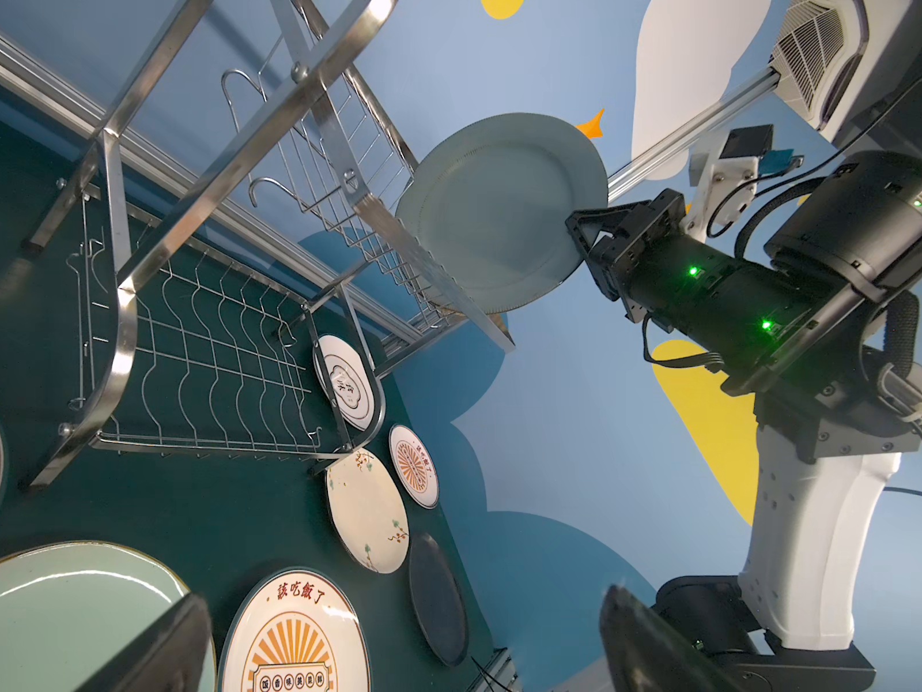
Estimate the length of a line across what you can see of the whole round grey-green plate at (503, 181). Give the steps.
Actual span: about 16.8 cm
Opposite edges: (451, 135), (576, 268)
Span in the image = sqrt((576 - 451)^2 + (268 - 135)^2) = 183 px
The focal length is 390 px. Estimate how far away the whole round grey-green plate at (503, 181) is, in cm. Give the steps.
Distance from the camera = focal length * actual span / span in the image = 390 * 16.8 / 183 = 35.8 cm
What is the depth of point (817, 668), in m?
0.313
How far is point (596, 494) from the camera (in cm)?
76.5
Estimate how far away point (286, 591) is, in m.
0.408
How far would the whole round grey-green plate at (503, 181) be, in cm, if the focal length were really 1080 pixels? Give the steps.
Distance from the camera = focal length * actual span / span in the image = 1080 * 16.8 / 183 = 99.1 cm
